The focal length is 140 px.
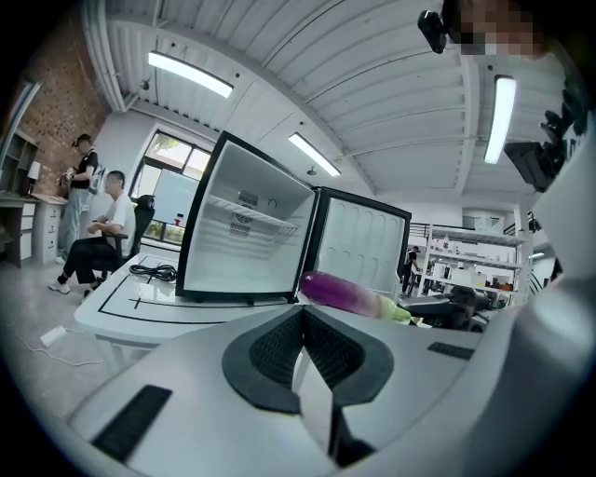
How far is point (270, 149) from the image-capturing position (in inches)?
110.22

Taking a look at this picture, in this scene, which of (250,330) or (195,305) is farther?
(195,305)

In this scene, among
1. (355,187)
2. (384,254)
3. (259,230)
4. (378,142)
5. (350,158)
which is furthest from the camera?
(355,187)

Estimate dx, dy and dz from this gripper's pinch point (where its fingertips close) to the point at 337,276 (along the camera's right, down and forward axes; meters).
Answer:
(0.140, 0.099, 0.417)

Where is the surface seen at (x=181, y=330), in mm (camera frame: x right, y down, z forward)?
(-257, 203, 218)

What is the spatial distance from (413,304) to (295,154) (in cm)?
327.0

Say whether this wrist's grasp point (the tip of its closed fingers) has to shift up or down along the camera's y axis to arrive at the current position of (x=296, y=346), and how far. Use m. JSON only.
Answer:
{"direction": "down", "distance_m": 0.031}

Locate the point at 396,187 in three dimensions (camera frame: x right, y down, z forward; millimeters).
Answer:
(2374, -1218, 2954)

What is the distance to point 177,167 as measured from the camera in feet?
7.617

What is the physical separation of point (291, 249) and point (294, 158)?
302.7 centimetres

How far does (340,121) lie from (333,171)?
3.078ft

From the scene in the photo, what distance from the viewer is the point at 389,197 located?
3.116m

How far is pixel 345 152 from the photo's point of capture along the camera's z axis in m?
2.235

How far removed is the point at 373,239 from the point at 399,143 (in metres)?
2.234

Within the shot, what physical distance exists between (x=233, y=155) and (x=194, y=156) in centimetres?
345.2

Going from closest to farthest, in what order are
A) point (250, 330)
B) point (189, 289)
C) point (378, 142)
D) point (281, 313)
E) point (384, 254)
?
point (250, 330)
point (281, 313)
point (189, 289)
point (384, 254)
point (378, 142)

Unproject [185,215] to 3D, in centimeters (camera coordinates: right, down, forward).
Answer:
(-212.8, -40.4, 220.1)

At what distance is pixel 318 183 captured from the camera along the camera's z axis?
3.775 m

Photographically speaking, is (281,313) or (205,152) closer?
(281,313)

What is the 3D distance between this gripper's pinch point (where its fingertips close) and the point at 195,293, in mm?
371

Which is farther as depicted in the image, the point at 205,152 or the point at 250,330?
the point at 205,152

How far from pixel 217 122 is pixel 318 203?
122.43 inches

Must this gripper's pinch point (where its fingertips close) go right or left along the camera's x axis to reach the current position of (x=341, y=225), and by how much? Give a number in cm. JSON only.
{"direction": "right", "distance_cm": 15.7}

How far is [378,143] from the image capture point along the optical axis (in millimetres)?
1876

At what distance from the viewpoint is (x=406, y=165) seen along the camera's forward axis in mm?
2111

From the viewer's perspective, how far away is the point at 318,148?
2.450 meters

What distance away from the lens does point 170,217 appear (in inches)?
80.32
